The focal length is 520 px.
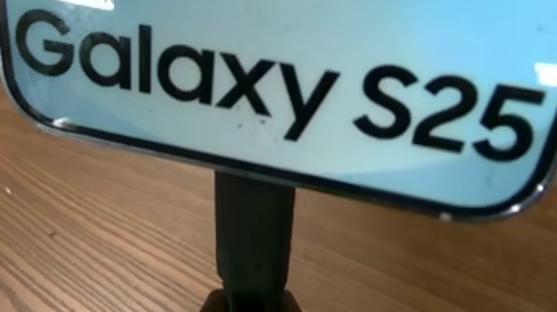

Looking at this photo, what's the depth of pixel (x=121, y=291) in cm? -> ~41.0 centimeters
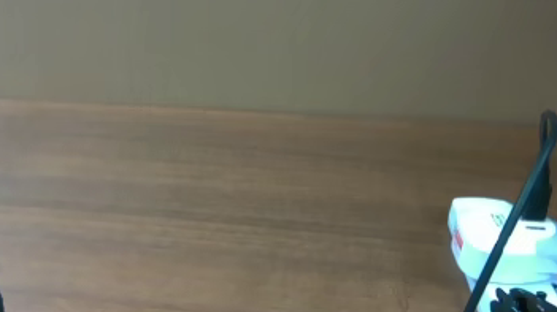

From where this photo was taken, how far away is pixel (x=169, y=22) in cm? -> ~59.7 centimeters
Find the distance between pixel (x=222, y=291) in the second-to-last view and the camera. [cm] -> ~8.9 centimeters
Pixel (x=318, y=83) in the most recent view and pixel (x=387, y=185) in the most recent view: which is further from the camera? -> pixel (x=318, y=83) in the most recent view
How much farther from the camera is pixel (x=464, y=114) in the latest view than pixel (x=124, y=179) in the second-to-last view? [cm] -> 21.6 centimeters
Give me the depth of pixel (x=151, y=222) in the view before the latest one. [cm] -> ~40.6 centimeters
